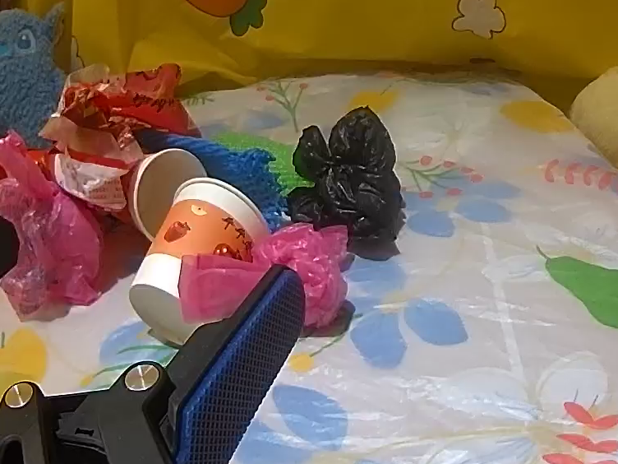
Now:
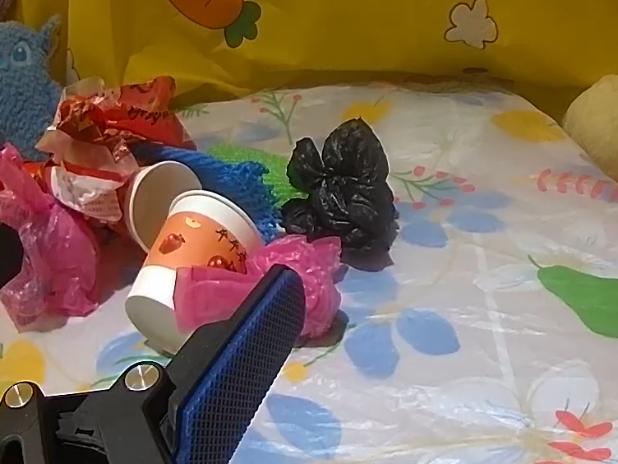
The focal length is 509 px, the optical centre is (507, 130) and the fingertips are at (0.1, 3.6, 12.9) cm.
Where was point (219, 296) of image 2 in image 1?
[225, 284]
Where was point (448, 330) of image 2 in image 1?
[456, 320]
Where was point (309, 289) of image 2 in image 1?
[316, 279]
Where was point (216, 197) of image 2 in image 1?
[222, 184]
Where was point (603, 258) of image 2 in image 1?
[612, 250]
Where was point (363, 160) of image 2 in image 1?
[371, 149]
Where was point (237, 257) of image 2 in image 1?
[243, 245]
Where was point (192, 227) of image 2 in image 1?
[198, 215]
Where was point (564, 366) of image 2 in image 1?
[572, 357]
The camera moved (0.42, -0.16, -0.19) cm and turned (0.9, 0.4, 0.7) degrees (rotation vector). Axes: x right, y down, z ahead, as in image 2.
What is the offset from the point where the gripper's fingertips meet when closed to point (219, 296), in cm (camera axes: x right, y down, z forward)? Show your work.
In image 1: (225, 284)
Lens distortion: too large to triangulate
Depth by eye ≈ 21.7 cm
Right of the camera ≈ -14.5 cm
Down from the camera ≈ 8.3 cm
Offset = (right, down, depth) - fingertips = (-14.5, 8.3, 21.7) - (0.1, 3.6, 12.9) = (-14.6, 4.7, 8.8) cm
Between the fingers? no
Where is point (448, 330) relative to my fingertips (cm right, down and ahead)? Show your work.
In image 1: (456, 320)
Lens distortion: too large to triangulate
Depth by eye ≈ 27.4 cm
Right of the camera ≈ -3.4 cm
Down from the camera ≈ 11.4 cm
Offset = (right, down, depth) - fingertips = (-3.4, 11.4, 27.4) - (0.1, 3.6, 12.9) = (-3.5, 7.8, 14.5) cm
Between the fingers? no
